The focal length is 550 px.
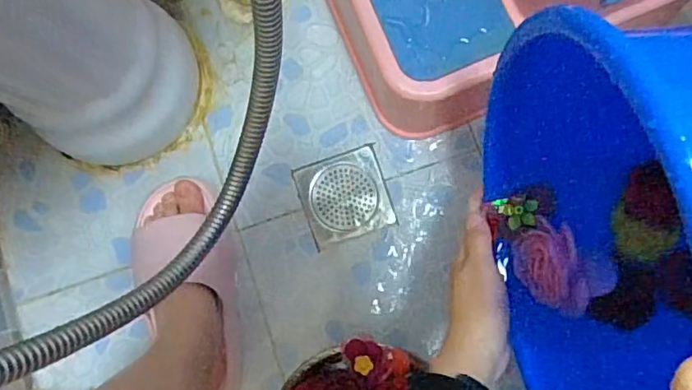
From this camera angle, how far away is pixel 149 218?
0.634 meters

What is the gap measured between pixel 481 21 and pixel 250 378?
0.461 m

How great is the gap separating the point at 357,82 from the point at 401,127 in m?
0.077

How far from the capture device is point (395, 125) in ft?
2.123

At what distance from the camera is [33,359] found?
0.742 ft

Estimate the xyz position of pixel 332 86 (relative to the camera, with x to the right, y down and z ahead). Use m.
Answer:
(-0.016, -0.131, 0.666)

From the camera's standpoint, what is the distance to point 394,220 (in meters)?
0.642

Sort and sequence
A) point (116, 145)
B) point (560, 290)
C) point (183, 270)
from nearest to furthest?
point (183, 270)
point (560, 290)
point (116, 145)

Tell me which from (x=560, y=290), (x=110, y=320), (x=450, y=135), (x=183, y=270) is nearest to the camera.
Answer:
(x=110, y=320)

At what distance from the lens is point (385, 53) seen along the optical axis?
0.528 meters

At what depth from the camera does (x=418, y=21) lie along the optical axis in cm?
52.9

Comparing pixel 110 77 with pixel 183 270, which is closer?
pixel 183 270

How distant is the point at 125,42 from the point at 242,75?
0.143m

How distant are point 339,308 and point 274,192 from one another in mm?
157

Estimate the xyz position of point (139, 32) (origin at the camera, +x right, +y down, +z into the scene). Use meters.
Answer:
(-0.249, -0.195, 0.662)

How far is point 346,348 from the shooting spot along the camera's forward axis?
54.6 centimetres

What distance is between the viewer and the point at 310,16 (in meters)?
0.677

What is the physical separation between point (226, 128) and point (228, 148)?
0.025 m

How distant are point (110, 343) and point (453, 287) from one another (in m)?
0.441

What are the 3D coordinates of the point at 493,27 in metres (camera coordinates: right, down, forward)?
(0.139, -0.157, 0.517)

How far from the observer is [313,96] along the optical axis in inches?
26.30

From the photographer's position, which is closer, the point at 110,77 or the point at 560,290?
the point at 560,290

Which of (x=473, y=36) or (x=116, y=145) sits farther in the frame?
(x=116, y=145)
